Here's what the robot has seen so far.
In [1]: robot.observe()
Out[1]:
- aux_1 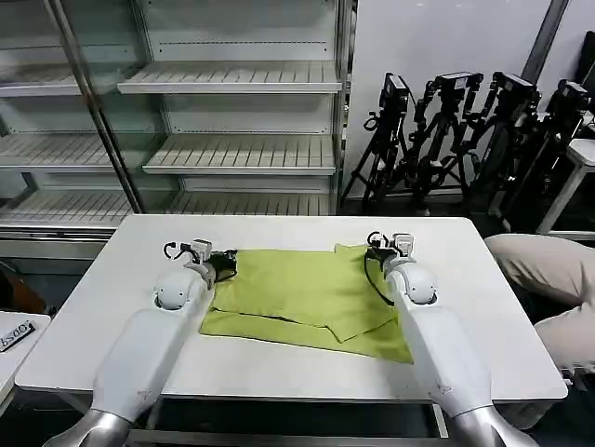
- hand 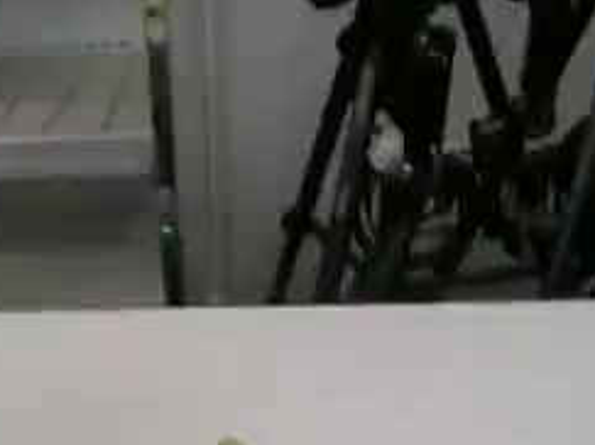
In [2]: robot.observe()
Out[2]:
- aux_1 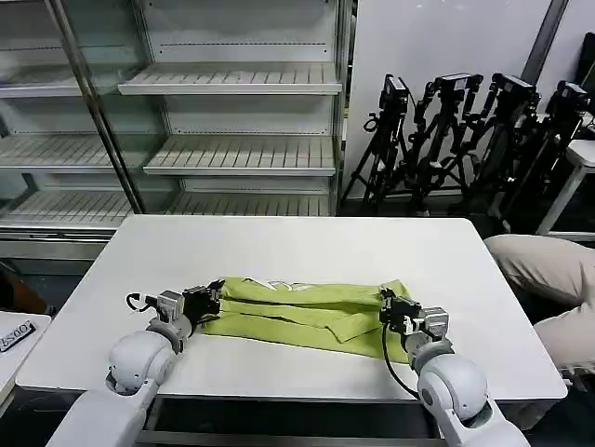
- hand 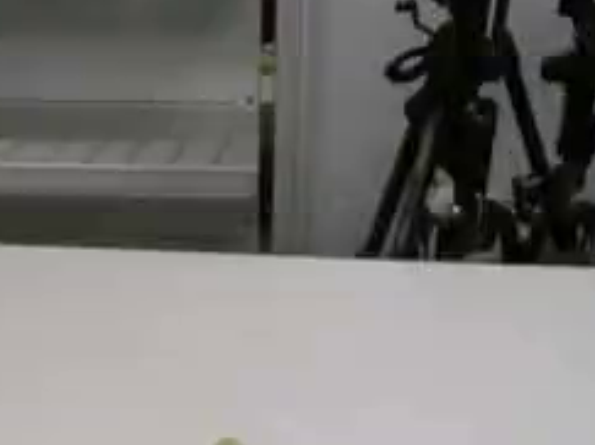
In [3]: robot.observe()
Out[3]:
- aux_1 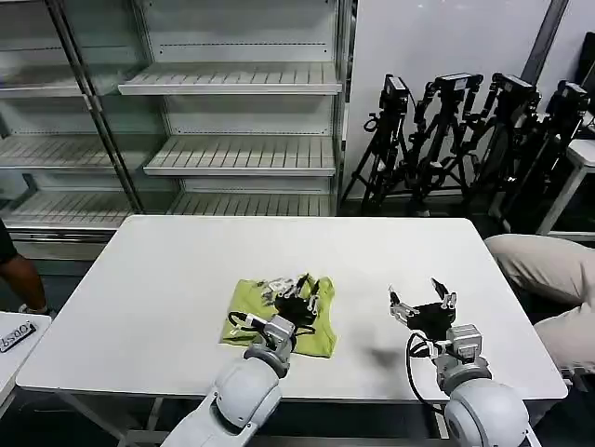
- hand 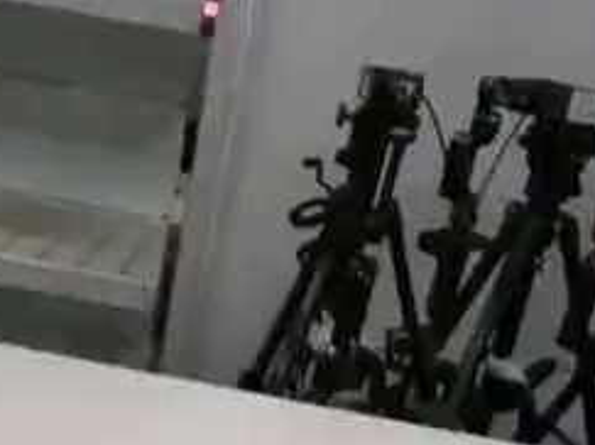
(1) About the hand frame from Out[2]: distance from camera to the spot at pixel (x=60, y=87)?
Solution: 137.0 centimeters
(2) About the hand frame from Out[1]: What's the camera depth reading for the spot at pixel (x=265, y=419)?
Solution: 28.6 centimeters
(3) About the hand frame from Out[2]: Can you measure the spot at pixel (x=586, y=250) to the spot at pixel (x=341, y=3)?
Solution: 59.4 centimeters
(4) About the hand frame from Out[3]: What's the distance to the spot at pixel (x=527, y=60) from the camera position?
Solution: 158.4 centimeters
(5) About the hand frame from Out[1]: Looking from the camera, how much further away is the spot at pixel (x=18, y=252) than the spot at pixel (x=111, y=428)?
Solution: 90.7 centimeters
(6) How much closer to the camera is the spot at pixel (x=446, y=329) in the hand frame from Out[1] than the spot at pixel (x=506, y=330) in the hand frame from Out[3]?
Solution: 91.9 centimeters
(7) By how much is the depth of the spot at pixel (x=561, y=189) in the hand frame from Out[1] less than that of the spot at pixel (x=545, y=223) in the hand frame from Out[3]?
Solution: 25.6 centimeters
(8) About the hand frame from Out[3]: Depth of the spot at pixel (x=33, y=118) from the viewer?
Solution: 139.3 centimeters
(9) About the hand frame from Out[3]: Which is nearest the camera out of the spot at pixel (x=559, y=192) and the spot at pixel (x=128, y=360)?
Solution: the spot at pixel (x=559, y=192)
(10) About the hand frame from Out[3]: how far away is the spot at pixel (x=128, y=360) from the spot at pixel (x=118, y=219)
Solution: 26.0 centimeters
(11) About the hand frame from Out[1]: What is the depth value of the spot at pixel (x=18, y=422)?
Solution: 28.2 centimeters
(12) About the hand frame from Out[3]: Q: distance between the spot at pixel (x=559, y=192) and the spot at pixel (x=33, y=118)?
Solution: 85.7 centimeters
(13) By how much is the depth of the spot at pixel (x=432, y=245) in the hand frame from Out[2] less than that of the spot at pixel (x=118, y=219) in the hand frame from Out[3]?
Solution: 29.2 centimeters
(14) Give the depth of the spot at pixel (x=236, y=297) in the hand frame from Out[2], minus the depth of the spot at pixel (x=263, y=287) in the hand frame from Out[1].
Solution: -83.2 centimeters
